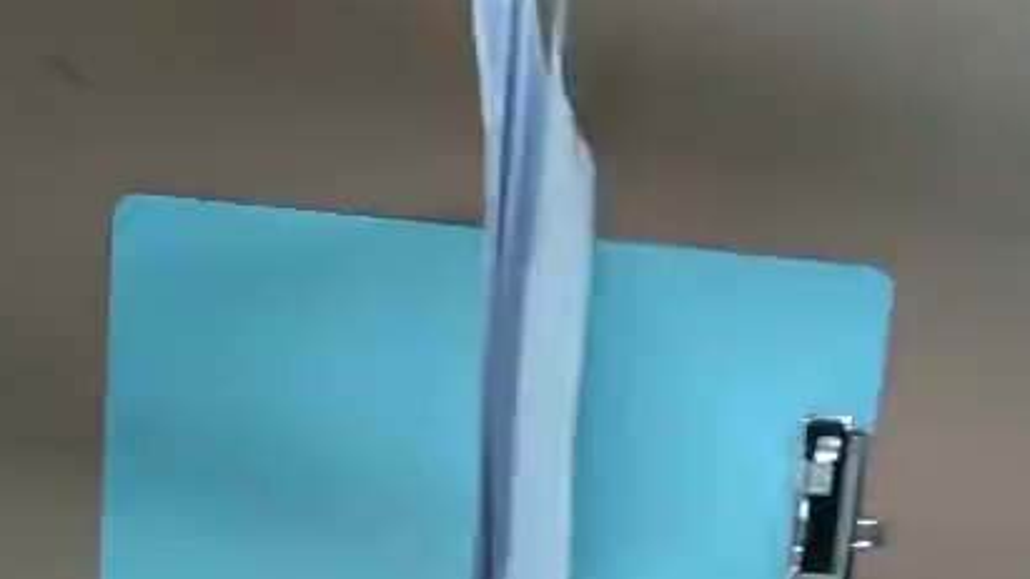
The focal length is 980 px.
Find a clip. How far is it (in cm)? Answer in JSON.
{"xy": [830, 530], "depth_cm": 40.6}
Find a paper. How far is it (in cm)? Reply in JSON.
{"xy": [540, 166], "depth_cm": 12.1}
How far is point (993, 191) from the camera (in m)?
0.39
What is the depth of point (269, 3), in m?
0.37
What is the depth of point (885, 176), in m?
0.39
